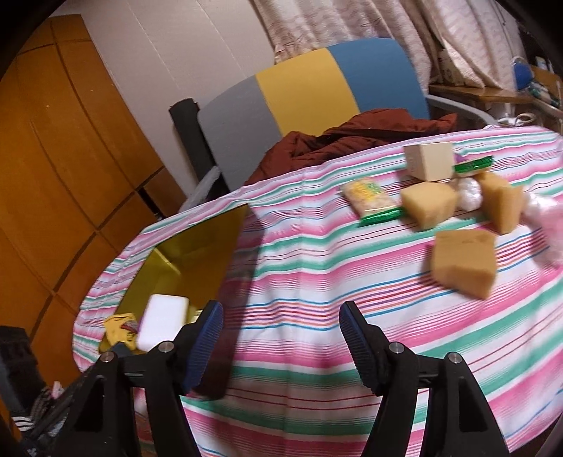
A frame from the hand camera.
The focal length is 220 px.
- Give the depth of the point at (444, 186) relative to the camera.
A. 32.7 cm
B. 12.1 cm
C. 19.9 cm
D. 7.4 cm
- C.
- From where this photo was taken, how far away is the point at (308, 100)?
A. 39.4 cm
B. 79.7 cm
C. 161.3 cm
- B.
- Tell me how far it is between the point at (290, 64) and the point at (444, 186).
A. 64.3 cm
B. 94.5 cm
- B.
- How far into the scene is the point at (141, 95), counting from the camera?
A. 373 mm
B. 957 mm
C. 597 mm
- B.
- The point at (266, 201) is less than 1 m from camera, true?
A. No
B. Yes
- B.
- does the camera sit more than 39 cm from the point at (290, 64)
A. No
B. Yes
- B.
